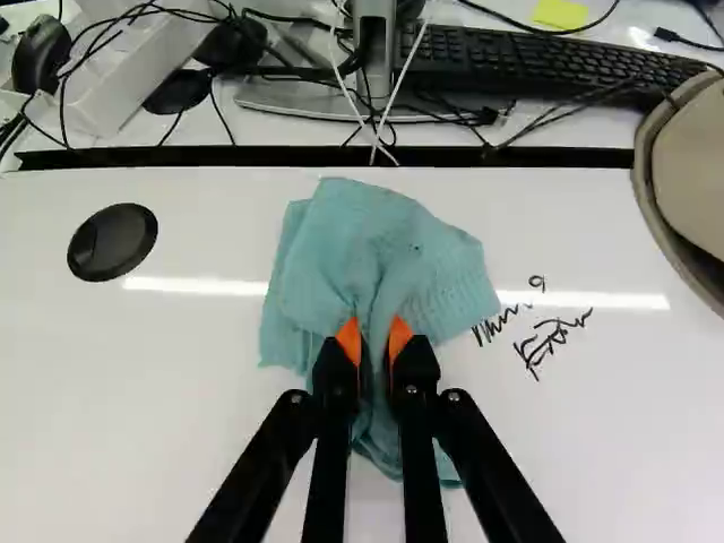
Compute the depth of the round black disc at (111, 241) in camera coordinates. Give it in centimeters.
Its depth is about 26.4 cm.
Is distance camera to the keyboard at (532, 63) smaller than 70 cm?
yes
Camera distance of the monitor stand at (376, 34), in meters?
Around 0.259 m.
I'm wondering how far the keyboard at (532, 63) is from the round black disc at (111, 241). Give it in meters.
Roughly 0.498 m in a straight line.
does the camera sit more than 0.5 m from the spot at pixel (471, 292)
no
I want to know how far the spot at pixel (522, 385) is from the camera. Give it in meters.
Roughly 0.218 m.
